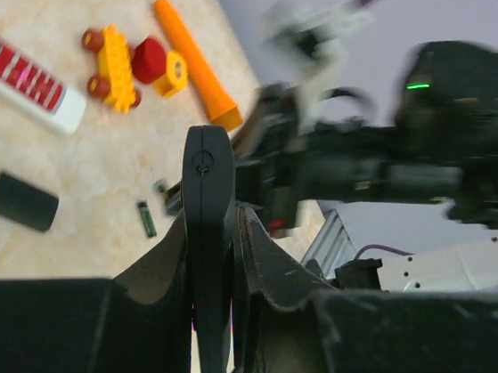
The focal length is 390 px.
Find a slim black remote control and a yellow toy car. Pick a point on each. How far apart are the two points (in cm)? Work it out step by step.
Slim black remote control: at (208, 175), depth: about 10.1 cm
Yellow toy car: at (115, 68), depth: about 45.0 cm
Gap across the image: about 16.6 cm
Depth gap = 45.0 - 10.1 = 34.9 cm
Total distance = sqrt(gap across the image^2 + depth gap^2) = sqrt(16.6^2 + 34.9^2) = 38.6 cm
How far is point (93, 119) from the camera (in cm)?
43.7
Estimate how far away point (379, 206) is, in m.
0.847
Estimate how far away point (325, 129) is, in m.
0.268
